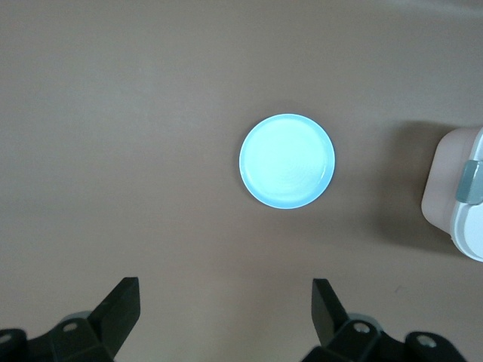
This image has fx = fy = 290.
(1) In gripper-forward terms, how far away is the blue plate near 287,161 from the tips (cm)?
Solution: Close to 42.6 cm.
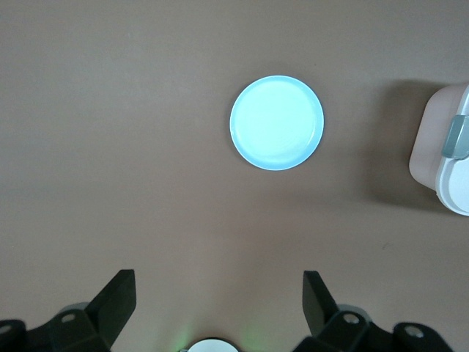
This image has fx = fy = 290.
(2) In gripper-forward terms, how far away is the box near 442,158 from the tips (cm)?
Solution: Close to 28.9 cm.
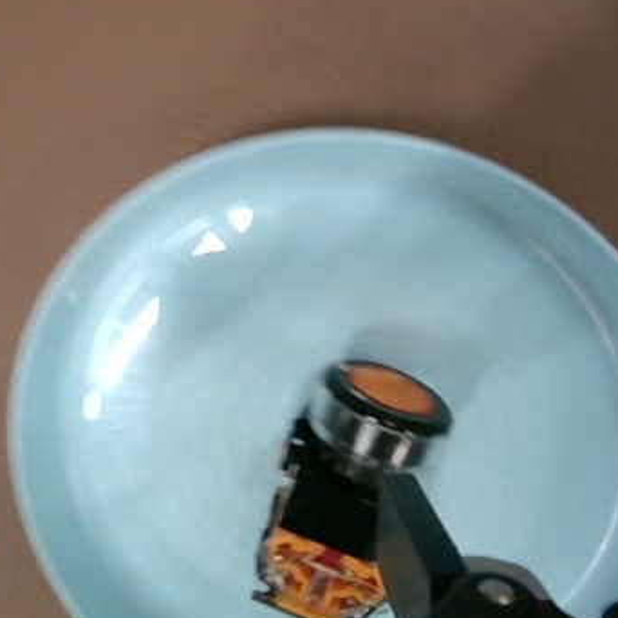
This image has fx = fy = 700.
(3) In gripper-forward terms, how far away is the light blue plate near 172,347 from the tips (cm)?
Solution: Close to 4.2 cm.
